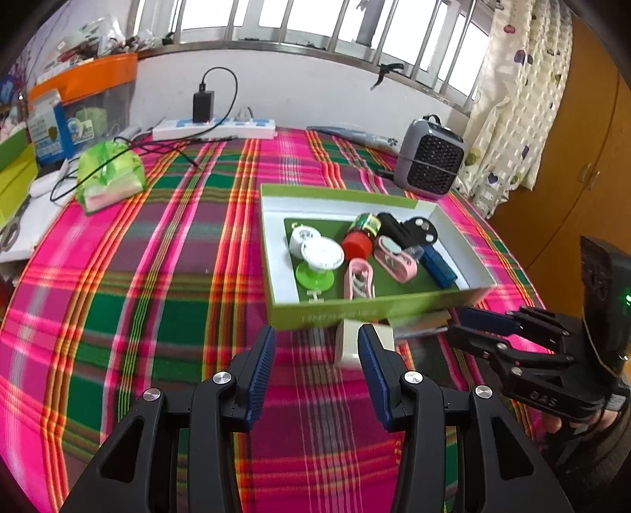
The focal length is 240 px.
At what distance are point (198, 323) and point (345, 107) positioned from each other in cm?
68.8

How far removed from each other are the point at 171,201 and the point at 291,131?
355mm

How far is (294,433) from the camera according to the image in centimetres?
12.5

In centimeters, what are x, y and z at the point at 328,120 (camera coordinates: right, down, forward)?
(4.0, -43.0, 61.3)

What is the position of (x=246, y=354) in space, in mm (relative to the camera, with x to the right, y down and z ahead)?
(-28, 35, 93)

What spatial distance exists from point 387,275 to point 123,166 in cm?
33.8

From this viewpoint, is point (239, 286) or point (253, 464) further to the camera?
point (239, 286)

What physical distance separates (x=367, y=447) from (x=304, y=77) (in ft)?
2.408

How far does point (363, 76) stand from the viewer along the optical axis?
523mm

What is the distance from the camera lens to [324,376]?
155 mm

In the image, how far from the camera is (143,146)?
1.113 ft

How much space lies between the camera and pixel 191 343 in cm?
14.9

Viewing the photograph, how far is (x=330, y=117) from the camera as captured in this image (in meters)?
0.607

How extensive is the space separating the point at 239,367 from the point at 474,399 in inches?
3.36

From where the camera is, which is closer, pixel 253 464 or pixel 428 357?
pixel 253 464

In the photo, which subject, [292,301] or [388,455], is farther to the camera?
[292,301]

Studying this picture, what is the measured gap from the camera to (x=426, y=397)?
64 millimetres

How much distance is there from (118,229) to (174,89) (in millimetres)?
507

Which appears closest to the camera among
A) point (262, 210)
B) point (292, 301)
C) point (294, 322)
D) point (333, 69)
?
point (294, 322)

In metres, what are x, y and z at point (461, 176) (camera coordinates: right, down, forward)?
(0.469, -0.296, 0.638)

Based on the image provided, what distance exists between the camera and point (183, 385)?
12.8 centimetres

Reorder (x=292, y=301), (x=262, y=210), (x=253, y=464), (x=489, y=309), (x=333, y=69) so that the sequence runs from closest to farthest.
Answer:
(x=253, y=464), (x=292, y=301), (x=262, y=210), (x=489, y=309), (x=333, y=69)

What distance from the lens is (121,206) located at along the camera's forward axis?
21.9 centimetres
